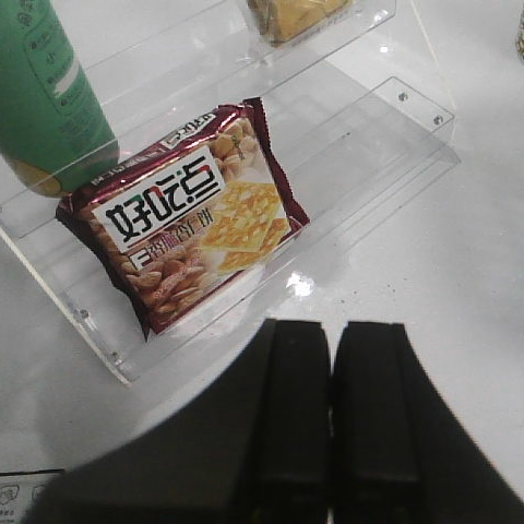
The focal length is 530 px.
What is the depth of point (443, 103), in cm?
54.1
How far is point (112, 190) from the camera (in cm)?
31.9
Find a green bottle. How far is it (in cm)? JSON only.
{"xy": [44, 115], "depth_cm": 29.9}
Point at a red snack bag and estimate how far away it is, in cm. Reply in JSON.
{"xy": [197, 207], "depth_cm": 35.4}
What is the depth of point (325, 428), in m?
0.081
